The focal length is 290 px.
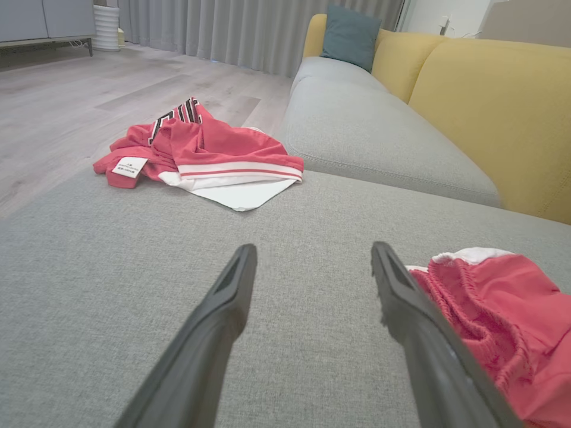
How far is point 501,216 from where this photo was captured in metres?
0.425

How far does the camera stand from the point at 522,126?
0.674m

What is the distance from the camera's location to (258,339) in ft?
0.660

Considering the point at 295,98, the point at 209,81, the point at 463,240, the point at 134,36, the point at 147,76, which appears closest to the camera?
the point at 463,240

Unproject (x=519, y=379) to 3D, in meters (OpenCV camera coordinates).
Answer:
(0.141, 0.100, 0.155)

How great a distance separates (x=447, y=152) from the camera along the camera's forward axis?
0.737m

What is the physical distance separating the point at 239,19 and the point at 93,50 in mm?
1467

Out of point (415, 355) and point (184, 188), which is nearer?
point (415, 355)

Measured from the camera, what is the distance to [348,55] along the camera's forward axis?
2.434 meters

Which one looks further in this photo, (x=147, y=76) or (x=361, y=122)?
(x=147, y=76)

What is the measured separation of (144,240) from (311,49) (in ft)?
8.938

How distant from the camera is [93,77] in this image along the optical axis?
203.5 centimetres

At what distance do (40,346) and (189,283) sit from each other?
9.6 cm

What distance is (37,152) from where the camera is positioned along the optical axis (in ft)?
3.623

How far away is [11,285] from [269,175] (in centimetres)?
26.5

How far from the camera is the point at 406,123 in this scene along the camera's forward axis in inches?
34.30

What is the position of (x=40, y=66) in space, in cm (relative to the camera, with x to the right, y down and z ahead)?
(-163.8, -98.6, 204.4)

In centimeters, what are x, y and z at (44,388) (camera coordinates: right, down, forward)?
(-13.7, 9.9, 16.5)

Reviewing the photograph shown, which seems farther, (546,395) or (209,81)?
(209,81)

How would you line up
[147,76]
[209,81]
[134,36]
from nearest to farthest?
[147,76] → [209,81] → [134,36]

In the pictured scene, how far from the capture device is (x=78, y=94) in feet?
5.533

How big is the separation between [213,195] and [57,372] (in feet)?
0.687

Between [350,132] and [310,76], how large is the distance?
3.038 ft
